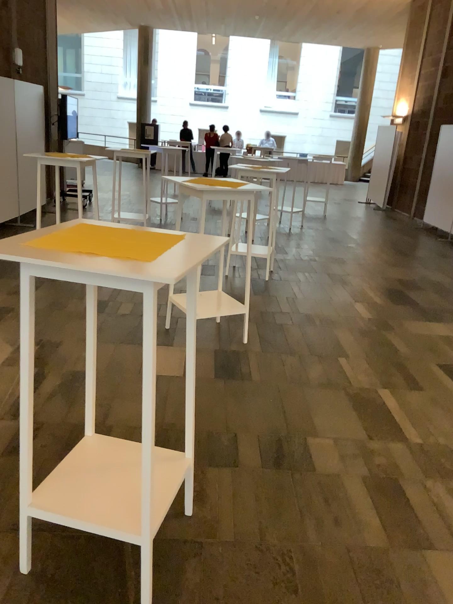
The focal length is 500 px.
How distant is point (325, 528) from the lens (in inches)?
82.4

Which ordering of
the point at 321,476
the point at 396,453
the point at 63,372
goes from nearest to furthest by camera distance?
the point at 321,476
the point at 396,453
the point at 63,372

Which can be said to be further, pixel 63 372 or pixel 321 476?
pixel 63 372

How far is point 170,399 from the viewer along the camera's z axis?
290 cm

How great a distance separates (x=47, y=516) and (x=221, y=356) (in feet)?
6.51

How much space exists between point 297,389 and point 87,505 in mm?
1780

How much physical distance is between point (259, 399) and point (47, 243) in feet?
6.26

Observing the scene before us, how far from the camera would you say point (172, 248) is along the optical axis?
5.05 ft

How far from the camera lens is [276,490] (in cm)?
230

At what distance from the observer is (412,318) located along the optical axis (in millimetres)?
4629

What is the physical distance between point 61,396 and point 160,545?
1.25 metres

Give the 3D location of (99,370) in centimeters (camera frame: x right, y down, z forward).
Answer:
(-80, 44, 312)

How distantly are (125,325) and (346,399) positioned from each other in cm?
187

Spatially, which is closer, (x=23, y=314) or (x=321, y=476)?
(x=23, y=314)

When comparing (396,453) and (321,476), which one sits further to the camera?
(396,453)

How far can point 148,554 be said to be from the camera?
5.30ft

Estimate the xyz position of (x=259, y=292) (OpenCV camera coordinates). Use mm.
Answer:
(317, -76, 4973)

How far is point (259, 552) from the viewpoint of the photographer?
1.95m

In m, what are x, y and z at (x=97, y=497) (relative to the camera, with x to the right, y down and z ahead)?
(-0.46, 0.69, 1.75)

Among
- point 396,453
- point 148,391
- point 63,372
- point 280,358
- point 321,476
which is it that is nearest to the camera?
point 148,391

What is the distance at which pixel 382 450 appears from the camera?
2658 mm

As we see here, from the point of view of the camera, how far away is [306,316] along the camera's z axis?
4.50 m

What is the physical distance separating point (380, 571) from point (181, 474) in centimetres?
84
